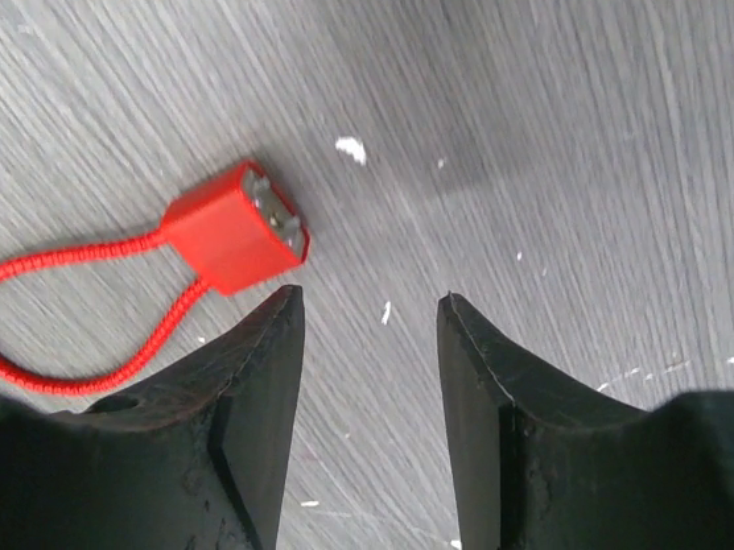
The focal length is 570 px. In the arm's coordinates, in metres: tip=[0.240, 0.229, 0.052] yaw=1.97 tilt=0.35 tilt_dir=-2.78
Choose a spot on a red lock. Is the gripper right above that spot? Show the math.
Red lock: at (233, 235)
Spot straight below the gripper: (369, 221)
Offset right in the image ≈ -0.039 m
Offset up in the image ≈ 0.006 m, after correcting for the viewing angle (in raw pixels, the point is below the landing spot)
Image right, in the arm's axes = (cos(yaw), sin(yaw)) = (cos(1.97), sin(1.97)) = (-0.389, 0.921)
Image up, in the arm's axes = (-sin(yaw), cos(yaw)) = (-0.921, -0.389)
Move = offset right × image right + offset up × image up = -0.039 × (-0.389, 0.921) + 0.006 × (-0.921, -0.389) = (0.010, -0.038) m
New position = tip + move = (0.240, 0.229) + (0.010, -0.038) = (0.250, 0.191) m
Length of the move = √(0.010² + (-0.038)²) = 0.039 m
Lined up (within 0.02 m)? 0.039 ≥ 0.02, so no
